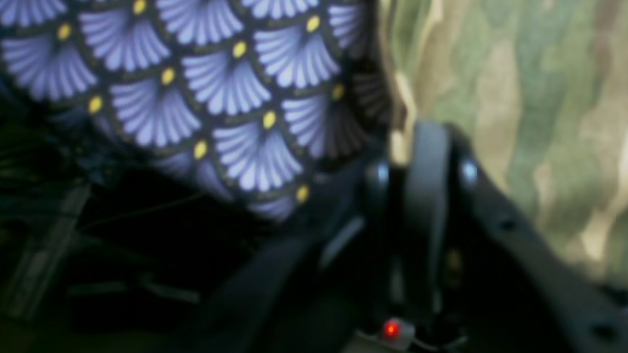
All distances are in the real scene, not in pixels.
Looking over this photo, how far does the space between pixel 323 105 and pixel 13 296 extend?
3.296ft

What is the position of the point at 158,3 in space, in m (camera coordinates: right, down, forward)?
(-0.055, -0.063, 0.186)

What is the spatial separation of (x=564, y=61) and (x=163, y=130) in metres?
0.14

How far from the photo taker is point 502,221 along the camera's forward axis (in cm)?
8.1

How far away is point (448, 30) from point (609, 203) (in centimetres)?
7.8

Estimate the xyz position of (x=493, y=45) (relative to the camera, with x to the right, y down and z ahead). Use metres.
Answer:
(0.062, -0.045, 0.151)

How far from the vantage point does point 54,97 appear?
18.4 cm

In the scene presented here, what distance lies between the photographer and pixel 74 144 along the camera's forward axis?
19.2 cm

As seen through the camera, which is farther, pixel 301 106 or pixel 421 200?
pixel 301 106

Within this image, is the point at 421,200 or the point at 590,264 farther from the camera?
the point at 590,264

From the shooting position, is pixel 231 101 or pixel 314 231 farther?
pixel 231 101

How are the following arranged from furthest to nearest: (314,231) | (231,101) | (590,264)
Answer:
(231,101) > (590,264) > (314,231)

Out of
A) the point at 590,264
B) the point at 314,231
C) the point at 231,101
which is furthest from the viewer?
the point at 231,101

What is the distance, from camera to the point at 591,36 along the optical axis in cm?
14.9

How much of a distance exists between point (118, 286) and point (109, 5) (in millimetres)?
871

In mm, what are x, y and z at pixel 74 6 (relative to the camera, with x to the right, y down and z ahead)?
(-84, -62, 189)

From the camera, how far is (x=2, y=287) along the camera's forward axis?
97.5 centimetres

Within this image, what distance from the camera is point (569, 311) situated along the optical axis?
0.194ft

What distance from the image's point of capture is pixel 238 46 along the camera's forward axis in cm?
18.0

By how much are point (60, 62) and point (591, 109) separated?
0.19m

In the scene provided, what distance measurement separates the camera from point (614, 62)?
0.15m

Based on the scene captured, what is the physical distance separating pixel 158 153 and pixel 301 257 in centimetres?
11.3

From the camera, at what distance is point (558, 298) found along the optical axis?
61 mm
